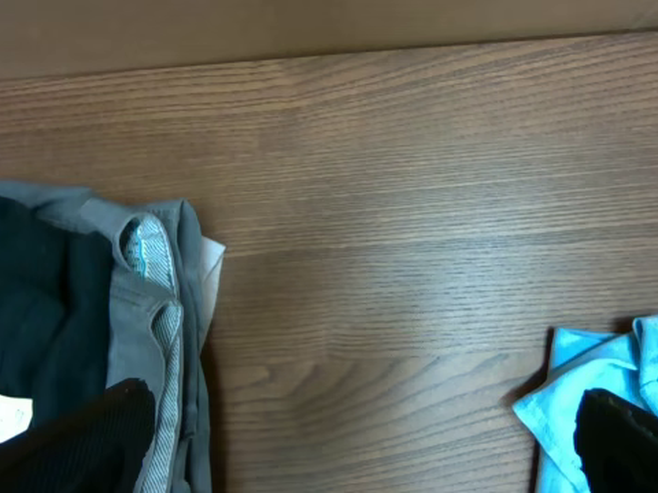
distance from point 115,28 to point 427,34, in millimeters? A rough figure will do.

Around 236 mm

Looking at this photo, what's the depth of point 598,173, in millimeters? A rough figure will do.

Around 341 mm

Along the viewing direction, how far away is point 427,34, in millimeters? A rough figure will do.

Around 357 mm

is point 506,426 further away than 600 mm from cam
Return a boolean.

False

Depth estimate for point 115,28, please. [millimeters] A rough figure will do.

Around 338 mm

Depth of point 8,206 from the viewer, in millimeters? A rough figure will do.

Around 247 mm

What distance separates point 51,348 from the camera, in millimeters? A rough figure will do.

Around 257 mm

Estimate how far from the lens point 132,100 is. [millimeters] A rough figure will do.

Around 392 mm

